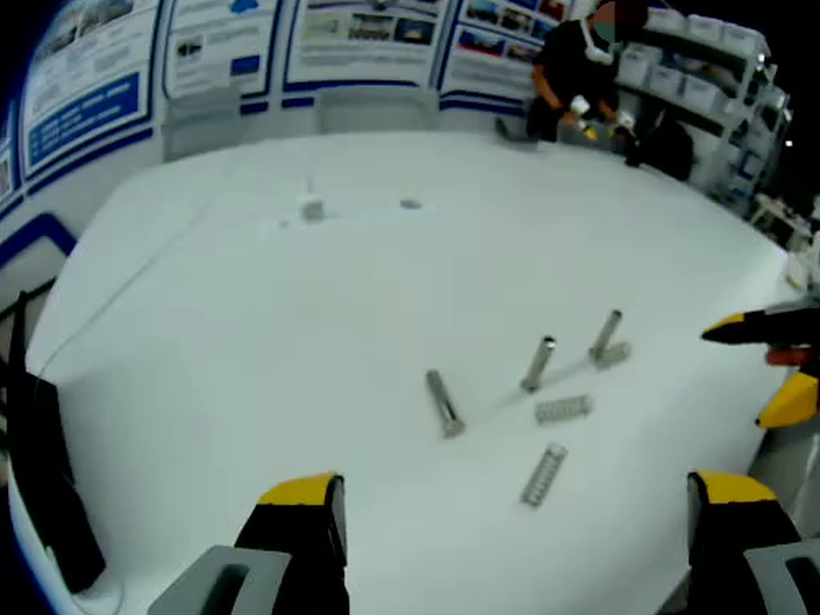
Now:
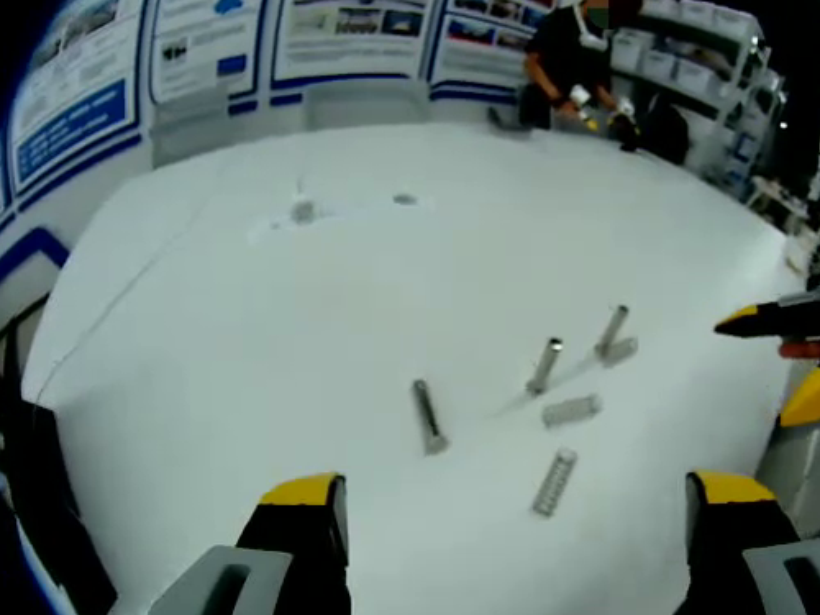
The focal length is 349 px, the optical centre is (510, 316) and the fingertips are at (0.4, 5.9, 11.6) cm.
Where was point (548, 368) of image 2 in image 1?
[542, 366]
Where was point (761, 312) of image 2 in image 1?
[747, 320]
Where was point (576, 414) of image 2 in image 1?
[568, 412]
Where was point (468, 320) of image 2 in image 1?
[468, 320]
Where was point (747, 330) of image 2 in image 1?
[733, 337]
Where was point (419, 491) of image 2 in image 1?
[418, 479]
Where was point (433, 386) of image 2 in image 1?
[444, 376]
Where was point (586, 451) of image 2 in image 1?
[576, 448]
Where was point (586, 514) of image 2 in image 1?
[576, 508]
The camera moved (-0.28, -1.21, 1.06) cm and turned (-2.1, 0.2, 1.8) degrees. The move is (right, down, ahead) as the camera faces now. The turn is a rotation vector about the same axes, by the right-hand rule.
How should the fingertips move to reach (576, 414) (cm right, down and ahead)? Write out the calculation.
Match in image 1: (568, 412)
Lens distortion: small
Corrected for the turn = (568, 412) rotated by (2.1, -0.2, -1.8) degrees = (569, 396)
Shift in y = 396 − 414 = -18 px
Pixels from centre = 396 − 316 = 80 px
Depth = (focal length × move down − pixels from centre × move ahead) / shift = (349 × (-1.21) − 80 × 1.06) / (-18) = (-422.29 − 84.8) / (-18) = -507.09 / (-18) = 28.2 cm
Right of the camera ≈ 5.6 cm
Down from the camera ≈ 8.2 cm
From the fingertips = (right, down, depth) − fingertips = (5.6, 8.2, 28.2) − (0.4, 5.9, 11.6) = (5.2, 2.3, 16.6) cm
Would closing now pinch that exact spot? no
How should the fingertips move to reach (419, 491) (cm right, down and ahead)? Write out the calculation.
Match in image 1: (418, 479)
Lens distortion: too large to triangulate
Depth ≈ 20.8 cm
Right of the camera ≈ -6.2 cm
Down from the camera ≈ 11.8 cm
From the fingertips = (right, down, depth) − fingertips = (-6.2, 11.8, 20.8) − (0.4, 5.9, 11.6) = (-6.6, 5.9, 9.2) cm
Would closing now pinch that exact spot? no
